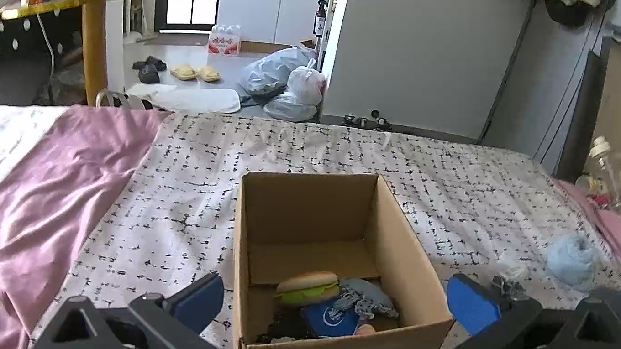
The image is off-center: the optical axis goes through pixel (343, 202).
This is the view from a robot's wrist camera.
Relative to the camera, where is the plush hamburger? Axes are x right, y down, z forward; units are centimetres.
[-2.2, 8.8, 32.1]
